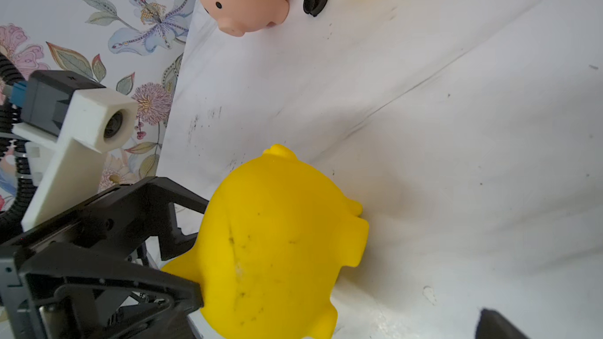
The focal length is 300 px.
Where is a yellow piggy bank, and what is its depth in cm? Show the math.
Position in the image: (282, 230)
Opposite edges: (206, 209), (330, 294)
Span in pixels = √((330 − 206)² + (294 − 209)²) = 150 px
True span ≈ 8.4 cm
Depth = focal length × true span ÷ span in pixels = 300 × 8.4 ÷ 150 = 16.8 cm
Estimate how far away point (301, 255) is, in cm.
15.7
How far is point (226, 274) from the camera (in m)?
0.153
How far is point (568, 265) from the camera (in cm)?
14.4
